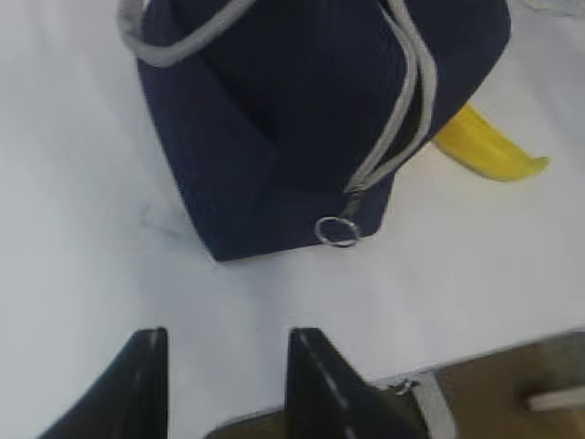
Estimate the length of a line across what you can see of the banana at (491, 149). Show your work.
Actual size ≈ 3.9 cm
Endpoints: (477, 172), (501, 135)
Size in pixels = √((501 − 477)² + (172 − 135)²) = 44 px
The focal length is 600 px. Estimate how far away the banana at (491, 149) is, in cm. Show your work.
Distance from the camera = focal length × actual size ÷ size in pixels = 600 × 3.9 ÷ 44 = 53.2 cm
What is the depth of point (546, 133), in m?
0.643
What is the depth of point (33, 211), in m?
0.456
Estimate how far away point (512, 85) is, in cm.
67.4
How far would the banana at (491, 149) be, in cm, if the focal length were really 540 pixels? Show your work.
Distance from the camera = focal length × actual size ÷ size in pixels = 540 × 3.9 ÷ 44 = 47.9 cm
